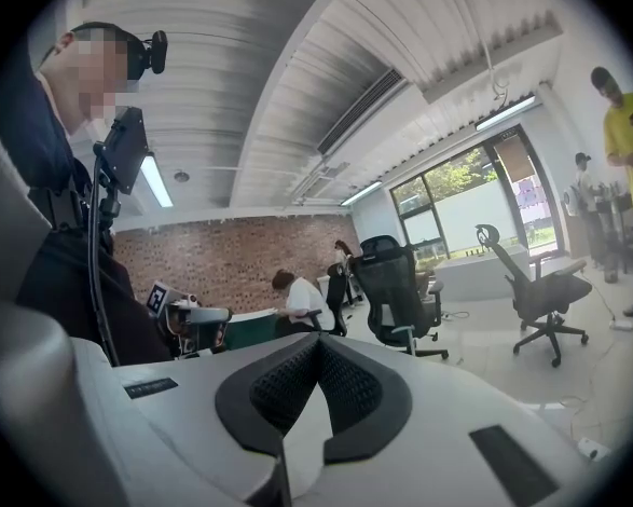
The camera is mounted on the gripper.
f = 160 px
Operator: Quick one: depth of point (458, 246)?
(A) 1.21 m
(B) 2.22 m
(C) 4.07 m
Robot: (C)
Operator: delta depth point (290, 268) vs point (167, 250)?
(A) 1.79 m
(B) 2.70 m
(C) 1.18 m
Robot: (A)
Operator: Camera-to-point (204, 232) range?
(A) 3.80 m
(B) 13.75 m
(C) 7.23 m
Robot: (A)
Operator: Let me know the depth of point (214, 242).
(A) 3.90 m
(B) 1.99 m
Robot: (A)
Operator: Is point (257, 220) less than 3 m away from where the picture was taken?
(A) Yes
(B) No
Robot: (B)
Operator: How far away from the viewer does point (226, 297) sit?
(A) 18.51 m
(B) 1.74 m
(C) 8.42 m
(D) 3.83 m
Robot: (D)
